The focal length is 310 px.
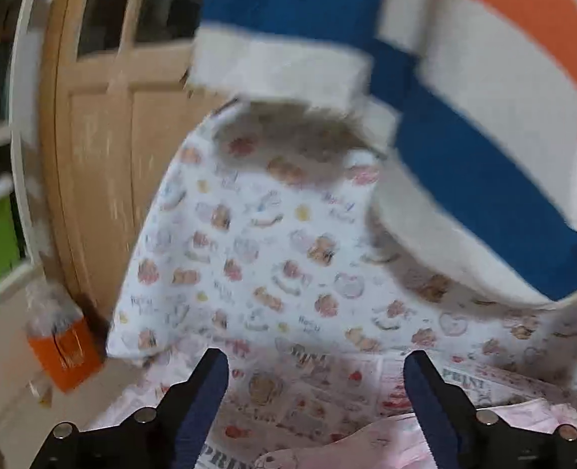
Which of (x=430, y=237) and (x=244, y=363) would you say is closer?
(x=430, y=237)

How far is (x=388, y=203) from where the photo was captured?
237 millimetres

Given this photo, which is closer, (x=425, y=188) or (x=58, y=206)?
(x=425, y=188)

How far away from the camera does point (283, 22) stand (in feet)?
0.589

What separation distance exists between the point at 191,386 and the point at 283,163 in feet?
0.841

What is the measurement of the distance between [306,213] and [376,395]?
193 mm

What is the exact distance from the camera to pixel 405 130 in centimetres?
21.2

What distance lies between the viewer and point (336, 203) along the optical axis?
302 mm

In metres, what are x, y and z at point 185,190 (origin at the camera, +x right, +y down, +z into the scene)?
(-0.126, -0.056, 0.362)

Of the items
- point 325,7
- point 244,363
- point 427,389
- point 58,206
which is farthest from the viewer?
point 58,206

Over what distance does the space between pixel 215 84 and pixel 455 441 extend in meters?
0.244

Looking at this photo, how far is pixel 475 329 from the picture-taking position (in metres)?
0.283

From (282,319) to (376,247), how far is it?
166mm

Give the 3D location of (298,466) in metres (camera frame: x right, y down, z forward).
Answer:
(0.003, 0.143, 0.152)

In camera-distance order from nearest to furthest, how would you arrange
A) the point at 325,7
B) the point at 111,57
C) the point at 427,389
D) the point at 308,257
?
the point at 427,389 → the point at 325,7 → the point at 308,257 → the point at 111,57

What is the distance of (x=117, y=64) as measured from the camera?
560mm

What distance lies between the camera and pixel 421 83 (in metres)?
0.186

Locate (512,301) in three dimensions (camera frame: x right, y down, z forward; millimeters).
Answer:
(176, 48, 192)

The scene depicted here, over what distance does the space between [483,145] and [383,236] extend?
0.476 feet

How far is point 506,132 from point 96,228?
37.83 inches

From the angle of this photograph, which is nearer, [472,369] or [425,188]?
[425,188]

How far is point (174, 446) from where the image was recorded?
0.061m

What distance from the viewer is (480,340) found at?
11.19 inches
